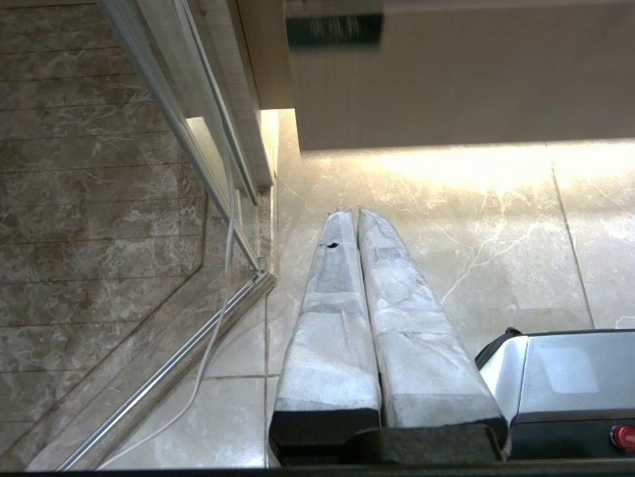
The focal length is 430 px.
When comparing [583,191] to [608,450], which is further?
[583,191]

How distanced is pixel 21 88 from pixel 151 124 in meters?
0.320

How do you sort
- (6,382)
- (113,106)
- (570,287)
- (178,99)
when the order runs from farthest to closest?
1. (113,106)
2. (570,287)
3. (6,382)
4. (178,99)

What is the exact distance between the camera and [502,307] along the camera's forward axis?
78.1 cm

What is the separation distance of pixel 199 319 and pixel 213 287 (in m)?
0.062

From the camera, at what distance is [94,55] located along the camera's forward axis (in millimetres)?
975

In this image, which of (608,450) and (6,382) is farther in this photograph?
(6,382)

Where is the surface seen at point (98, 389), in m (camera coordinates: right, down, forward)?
(-0.368, 0.251, 0.699)

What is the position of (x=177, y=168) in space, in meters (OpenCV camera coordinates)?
(-0.293, -0.142, 0.879)

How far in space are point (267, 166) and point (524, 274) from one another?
0.516m

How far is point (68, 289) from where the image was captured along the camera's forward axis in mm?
766

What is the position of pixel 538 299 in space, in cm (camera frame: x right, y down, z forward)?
(40.1, 11.2, 78.5)

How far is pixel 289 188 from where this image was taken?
2.884 feet

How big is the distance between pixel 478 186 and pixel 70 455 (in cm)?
86.8

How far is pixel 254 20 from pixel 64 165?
569mm

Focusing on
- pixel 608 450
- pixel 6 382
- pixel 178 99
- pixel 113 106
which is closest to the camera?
pixel 178 99

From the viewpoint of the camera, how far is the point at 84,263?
787 mm

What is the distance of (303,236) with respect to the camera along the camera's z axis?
83.8cm

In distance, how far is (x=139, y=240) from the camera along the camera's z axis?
31.87 inches

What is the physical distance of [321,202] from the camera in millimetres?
865

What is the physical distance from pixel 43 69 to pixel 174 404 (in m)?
0.805

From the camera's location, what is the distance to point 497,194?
2.839ft

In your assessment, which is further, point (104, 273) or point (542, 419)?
point (104, 273)
